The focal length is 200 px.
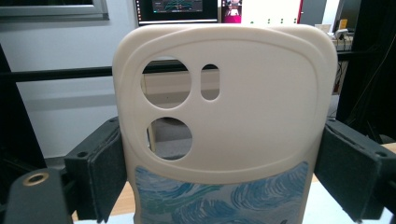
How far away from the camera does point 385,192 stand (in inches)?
2.43

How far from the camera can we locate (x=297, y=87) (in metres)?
0.070

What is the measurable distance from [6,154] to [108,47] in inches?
30.26

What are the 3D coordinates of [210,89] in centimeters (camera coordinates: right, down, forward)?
(8.0, -14.5, 135.3)

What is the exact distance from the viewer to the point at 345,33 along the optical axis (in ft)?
4.735

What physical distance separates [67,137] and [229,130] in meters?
1.524

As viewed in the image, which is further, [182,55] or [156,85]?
[156,85]

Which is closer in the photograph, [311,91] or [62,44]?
[311,91]

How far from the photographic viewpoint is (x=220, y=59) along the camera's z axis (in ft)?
0.217

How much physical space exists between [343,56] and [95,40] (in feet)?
4.501

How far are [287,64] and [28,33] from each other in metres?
1.417

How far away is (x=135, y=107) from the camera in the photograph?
72mm

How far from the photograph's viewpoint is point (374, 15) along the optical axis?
107.1 centimetres

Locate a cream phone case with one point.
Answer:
[243, 116]

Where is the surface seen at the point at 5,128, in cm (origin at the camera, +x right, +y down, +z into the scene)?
(-97.0, 8.3, 100.9)

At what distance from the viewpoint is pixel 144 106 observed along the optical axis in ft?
0.238

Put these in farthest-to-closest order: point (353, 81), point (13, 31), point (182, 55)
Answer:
point (353, 81)
point (13, 31)
point (182, 55)

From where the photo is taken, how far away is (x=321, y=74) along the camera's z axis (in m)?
0.069
